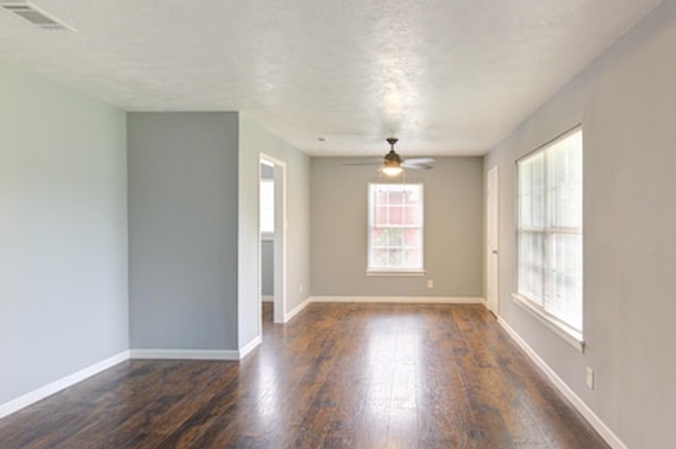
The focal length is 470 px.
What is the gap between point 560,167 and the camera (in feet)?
13.0

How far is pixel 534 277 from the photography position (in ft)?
15.8

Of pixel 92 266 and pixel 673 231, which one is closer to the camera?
pixel 673 231

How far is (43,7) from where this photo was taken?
8.46 feet

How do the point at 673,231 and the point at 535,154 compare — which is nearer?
the point at 673,231

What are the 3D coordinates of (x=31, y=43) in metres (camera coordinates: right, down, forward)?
(-1.89, -1.13, 3.13)

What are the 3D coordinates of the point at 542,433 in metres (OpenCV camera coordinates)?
(1.33, 1.35, 2.94)

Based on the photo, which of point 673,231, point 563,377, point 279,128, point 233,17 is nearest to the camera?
point 673,231

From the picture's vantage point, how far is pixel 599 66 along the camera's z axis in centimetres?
288

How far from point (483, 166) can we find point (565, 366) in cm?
461

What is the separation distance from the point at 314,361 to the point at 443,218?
12.9 feet

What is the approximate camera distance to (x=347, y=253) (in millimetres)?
8000

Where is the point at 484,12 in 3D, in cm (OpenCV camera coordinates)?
(77, -110, 234)

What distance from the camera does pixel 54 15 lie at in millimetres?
2675

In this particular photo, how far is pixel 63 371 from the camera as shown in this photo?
4.17m

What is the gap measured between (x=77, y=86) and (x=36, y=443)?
8.81ft

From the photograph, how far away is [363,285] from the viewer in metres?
8.00

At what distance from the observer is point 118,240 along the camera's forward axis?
4.87 m

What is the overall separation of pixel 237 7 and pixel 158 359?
12.3 ft

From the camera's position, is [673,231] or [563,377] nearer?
[673,231]

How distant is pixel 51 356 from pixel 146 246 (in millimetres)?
1299

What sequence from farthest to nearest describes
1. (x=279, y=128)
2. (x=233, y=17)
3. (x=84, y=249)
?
(x=279, y=128) > (x=84, y=249) > (x=233, y=17)

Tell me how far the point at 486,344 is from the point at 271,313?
3399mm
